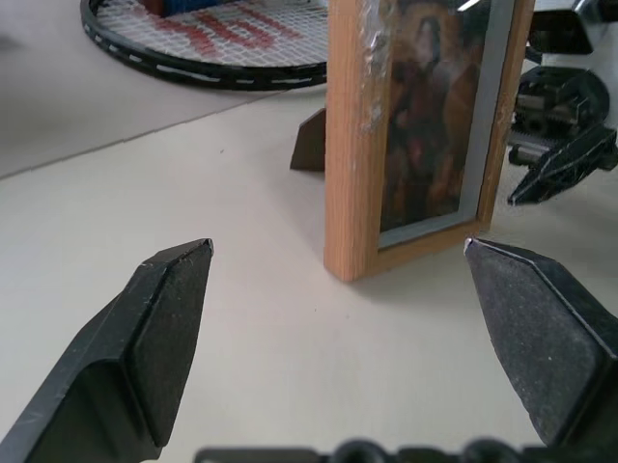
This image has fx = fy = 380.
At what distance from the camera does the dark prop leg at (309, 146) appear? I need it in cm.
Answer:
26.4
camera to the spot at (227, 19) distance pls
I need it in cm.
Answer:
43.9
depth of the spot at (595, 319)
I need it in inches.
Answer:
2.5
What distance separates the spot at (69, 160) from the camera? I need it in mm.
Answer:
246
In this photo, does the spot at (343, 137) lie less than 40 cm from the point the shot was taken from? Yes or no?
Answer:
Yes.
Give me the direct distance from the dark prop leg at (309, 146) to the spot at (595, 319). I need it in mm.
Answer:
220
